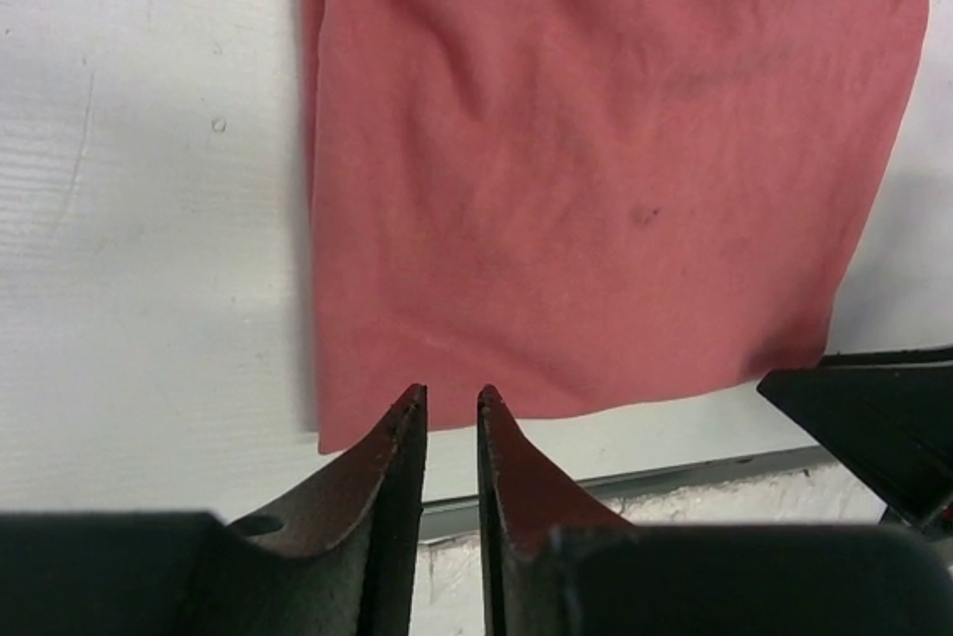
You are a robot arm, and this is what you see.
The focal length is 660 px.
**how far is the red cloth near (x=602, y=138) in front of gripper along the direction its pointing
(Unit: cm)**
12.5

**Work out how far left or right the red cloth near (x=602, y=138) is from the claw. (Unit: cm) Count right as positive.**
5.3

